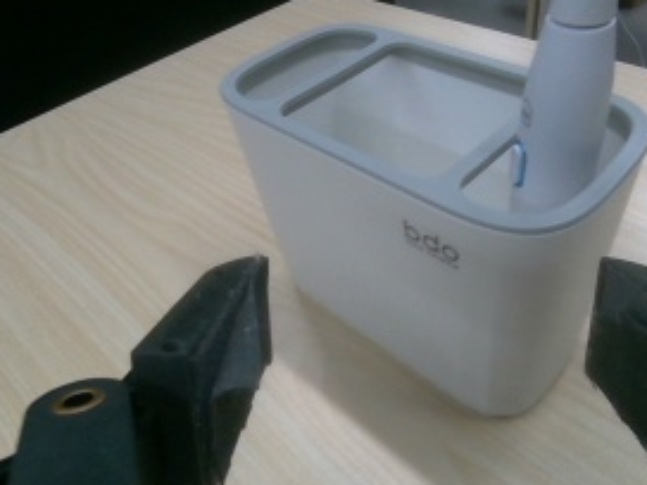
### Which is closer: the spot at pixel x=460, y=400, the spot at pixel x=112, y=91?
Should be the spot at pixel x=460, y=400.

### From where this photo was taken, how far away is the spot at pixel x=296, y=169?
I'd say 187 millimetres.

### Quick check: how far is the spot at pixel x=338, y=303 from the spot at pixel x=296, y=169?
Close to 77 millimetres.

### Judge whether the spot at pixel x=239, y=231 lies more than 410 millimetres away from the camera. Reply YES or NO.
NO

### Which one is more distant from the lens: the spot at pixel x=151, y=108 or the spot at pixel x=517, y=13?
I think the spot at pixel x=517, y=13.

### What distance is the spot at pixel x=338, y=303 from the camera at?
239 millimetres or so.

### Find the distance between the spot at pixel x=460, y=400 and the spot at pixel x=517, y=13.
Approximately 1878 millimetres.

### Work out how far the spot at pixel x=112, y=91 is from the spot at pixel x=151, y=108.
roughly 57 millimetres

